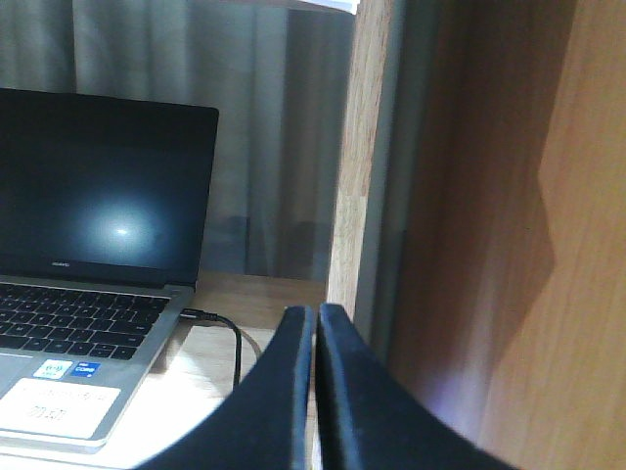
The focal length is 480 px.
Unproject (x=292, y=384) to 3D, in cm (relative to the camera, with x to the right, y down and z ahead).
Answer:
(-0.3, 2.8, 8.2)

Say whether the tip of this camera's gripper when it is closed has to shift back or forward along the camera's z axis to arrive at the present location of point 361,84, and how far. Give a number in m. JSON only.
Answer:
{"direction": "forward", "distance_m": 0.156}

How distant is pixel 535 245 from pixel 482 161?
144mm

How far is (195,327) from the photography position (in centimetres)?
50.2

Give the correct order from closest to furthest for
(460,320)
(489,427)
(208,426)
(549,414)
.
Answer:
(208,426)
(549,414)
(489,427)
(460,320)

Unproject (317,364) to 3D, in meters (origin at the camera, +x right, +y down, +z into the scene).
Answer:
(0.001, 0.032, 0.108)

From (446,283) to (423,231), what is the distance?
0.410 ft

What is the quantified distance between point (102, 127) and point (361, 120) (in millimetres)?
403

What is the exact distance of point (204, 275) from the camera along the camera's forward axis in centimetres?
63.0

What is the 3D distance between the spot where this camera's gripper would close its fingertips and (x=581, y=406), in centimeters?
28.6

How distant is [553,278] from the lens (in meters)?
0.35

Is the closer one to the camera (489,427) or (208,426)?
(208,426)

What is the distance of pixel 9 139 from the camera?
22.35 inches

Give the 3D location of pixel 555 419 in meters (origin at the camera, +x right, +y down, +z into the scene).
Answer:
(0.171, 0.142, 0.349)

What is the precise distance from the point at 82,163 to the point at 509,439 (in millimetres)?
520

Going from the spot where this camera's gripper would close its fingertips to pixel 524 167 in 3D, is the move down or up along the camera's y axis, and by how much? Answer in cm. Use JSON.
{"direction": "up", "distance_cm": 7.2}

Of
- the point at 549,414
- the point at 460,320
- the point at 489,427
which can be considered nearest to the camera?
the point at 549,414

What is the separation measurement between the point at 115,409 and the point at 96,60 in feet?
1.52

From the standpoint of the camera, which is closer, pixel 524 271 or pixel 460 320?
pixel 524 271

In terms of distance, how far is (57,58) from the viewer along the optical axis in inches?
25.10

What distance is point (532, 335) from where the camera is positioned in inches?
14.63

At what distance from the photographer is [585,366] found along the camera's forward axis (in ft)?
1.06

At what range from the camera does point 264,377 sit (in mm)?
83

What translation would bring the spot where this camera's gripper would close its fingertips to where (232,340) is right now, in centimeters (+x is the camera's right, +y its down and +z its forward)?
(-8.2, 9.1, 36.7)

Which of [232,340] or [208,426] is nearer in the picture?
[208,426]

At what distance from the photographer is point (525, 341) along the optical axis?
0.38 metres

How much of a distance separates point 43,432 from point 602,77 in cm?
44.6
